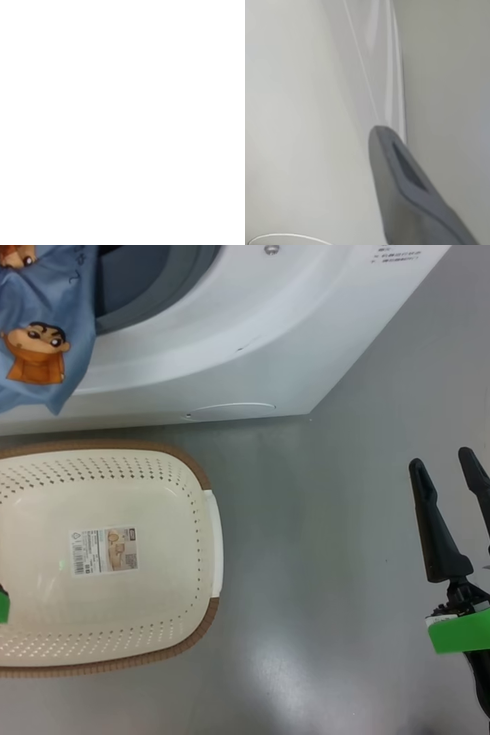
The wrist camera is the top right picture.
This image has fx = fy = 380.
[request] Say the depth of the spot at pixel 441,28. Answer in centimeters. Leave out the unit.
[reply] 65.6
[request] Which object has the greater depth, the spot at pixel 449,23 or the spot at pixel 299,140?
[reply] spot at pixel 449,23
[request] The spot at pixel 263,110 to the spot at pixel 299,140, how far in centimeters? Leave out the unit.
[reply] 3.2
